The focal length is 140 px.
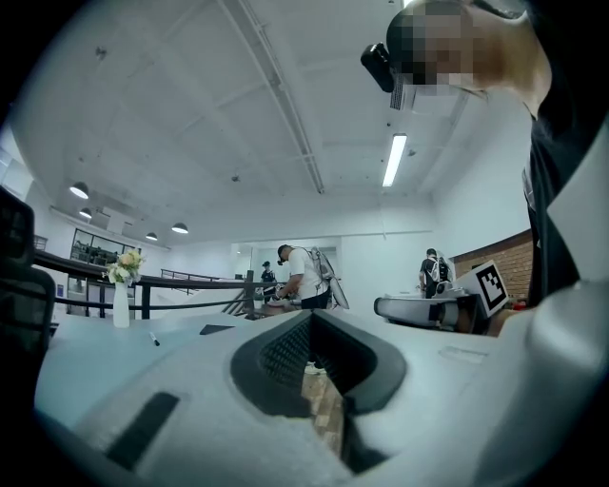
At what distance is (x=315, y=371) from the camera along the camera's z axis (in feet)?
4.423

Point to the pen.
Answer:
(154, 339)

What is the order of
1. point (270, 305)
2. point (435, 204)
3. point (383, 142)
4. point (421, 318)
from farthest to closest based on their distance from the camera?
point (435, 204) → point (383, 142) → point (270, 305) → point (421, 318)

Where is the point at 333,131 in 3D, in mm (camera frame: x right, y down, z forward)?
(433, -1945, 2192)

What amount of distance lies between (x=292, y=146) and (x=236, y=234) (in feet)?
10.078

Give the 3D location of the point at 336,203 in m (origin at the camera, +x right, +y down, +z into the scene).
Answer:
(0.729, -1.002, 3.758)

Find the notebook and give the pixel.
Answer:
[214, 329]

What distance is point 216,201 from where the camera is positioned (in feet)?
14.587

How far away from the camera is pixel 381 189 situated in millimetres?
3392

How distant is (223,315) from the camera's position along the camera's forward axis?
1063 millimetres

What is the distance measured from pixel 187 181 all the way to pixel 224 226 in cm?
183.6

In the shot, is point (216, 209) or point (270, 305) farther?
point (216, 209)

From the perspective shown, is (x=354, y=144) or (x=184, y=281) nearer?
(x=184, y=281)

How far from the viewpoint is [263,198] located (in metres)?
4.279

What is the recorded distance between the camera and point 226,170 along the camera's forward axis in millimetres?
3168

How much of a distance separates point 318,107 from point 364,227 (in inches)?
107.93

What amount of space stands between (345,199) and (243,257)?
434.1cm

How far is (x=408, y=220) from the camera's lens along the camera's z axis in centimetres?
317.2

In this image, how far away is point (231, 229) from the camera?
4.311m
